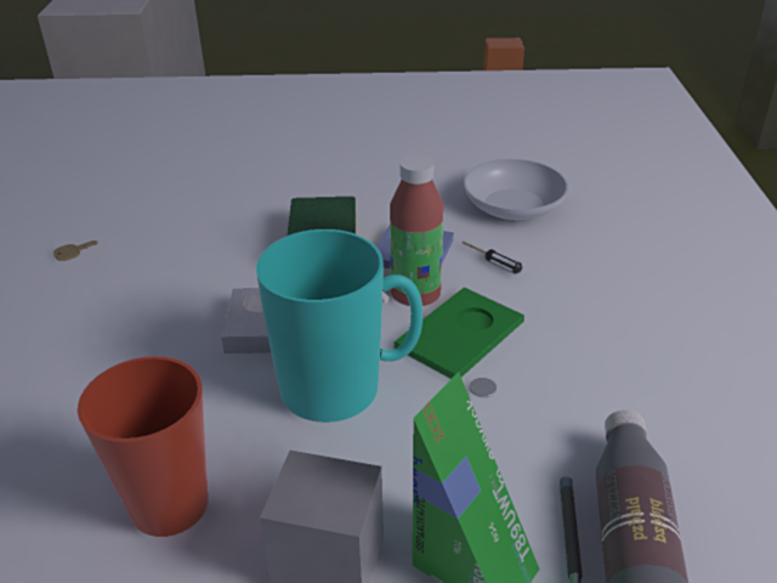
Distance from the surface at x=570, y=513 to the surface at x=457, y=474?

129 mm

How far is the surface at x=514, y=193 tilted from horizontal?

2 degrees

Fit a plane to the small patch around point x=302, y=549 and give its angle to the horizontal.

90 degrees

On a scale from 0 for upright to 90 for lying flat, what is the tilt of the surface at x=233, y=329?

90 degrees

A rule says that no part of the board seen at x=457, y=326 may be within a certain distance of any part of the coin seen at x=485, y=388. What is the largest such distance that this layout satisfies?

11 mm

